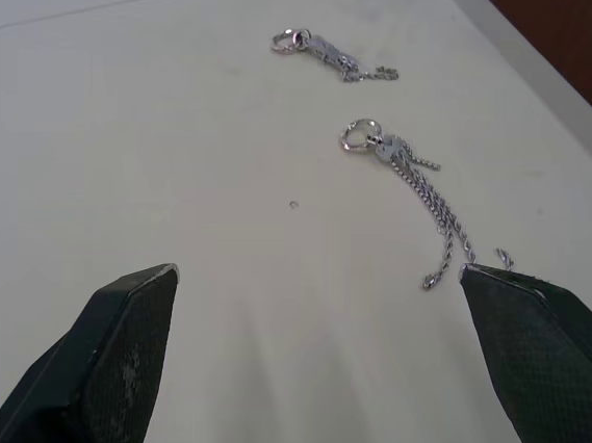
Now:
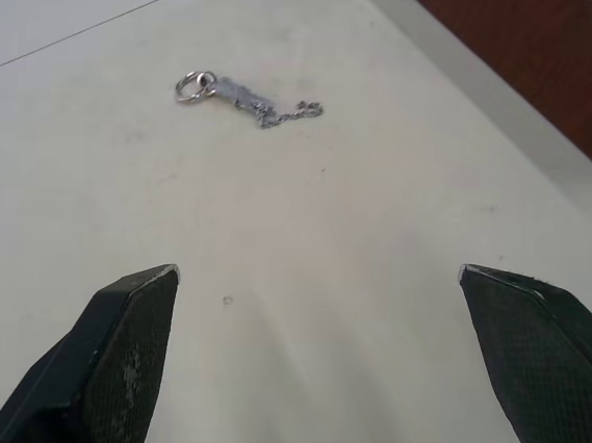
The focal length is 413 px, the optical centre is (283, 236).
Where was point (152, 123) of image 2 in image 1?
[249, 62]
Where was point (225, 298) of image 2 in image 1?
[292, 201]
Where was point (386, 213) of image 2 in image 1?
[441, 162]
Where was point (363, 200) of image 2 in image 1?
[423, 148]
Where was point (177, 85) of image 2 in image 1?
[274, 38]
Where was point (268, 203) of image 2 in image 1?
[340, 137]
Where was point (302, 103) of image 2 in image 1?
[381, 68]
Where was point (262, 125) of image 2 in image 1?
[344, 79]
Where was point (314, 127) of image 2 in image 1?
[388, 89]
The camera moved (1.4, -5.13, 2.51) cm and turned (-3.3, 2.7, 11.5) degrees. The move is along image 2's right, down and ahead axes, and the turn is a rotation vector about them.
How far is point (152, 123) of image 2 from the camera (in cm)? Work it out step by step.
Same point in image 1: (249, 62)
Lens distortion: small
Corrected for the turn = (249, 62) rotated by (3.3, -2.7, -11.5) degrees = (191, 45)
Shift in y = 45 - 123 = -78 px
Pixels from centre = 45 - 236 = -191 px
Depth = (focal length · move down - pixels from centre · move ahead) / shift = (413 · (-5.13) - (-191) · 2.51) / (-78) = (-2118.69 - (-479.41)) / (-78) = -1639.28 / (-78) = 21.0 cm
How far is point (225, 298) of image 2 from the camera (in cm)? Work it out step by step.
Same point in image 1: (292, 201)
Lens distortion: small
Corrected for the turn = (292, 201) rotated by (3.3, -2.7, -11.5) degrees = (263, 178)
Shift in y = 178 - 298 = -120 px
Pixels from centre = 178 - 236 = -58 px
Depth = (focal length · move down - pixels from centre · move ahead) / shift = (413 · (-5.13) - (-58) · 2.51) / (-120) = (-2118.69 - (-145.58)) / (-120) = -1973.11 / (-120) = 16.4 cm
